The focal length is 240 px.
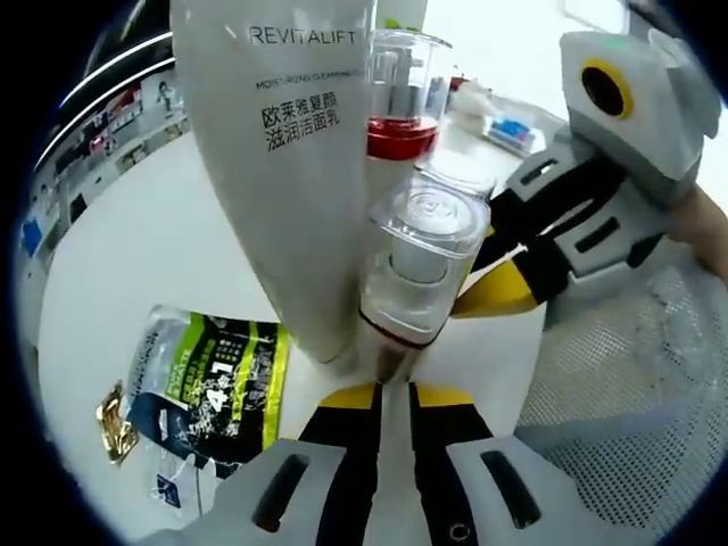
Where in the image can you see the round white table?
(148, 262)

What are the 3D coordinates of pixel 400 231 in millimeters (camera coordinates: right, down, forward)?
(4, -13, 65)

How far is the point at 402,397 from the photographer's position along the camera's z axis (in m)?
0.14

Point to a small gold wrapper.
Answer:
[114, 422]

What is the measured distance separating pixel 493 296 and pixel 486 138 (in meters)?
0.62

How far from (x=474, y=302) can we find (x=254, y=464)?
112 mm

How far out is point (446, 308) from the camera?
0.244ft

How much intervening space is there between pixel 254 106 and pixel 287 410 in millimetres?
149

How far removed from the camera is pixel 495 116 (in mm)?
609

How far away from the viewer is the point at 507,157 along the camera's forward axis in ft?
1.50

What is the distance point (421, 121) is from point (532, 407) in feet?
0.61

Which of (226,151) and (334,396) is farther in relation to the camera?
(334,396)

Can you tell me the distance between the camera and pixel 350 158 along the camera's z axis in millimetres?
60

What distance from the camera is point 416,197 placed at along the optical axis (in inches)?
2.70

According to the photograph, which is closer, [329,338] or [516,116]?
[329,338]

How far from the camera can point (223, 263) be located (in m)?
0.19

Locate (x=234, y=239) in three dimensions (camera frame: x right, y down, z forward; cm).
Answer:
(-15.6, -4.1, 20.8)

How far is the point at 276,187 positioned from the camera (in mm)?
43

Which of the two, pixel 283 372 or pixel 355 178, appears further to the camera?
pixel 283 372
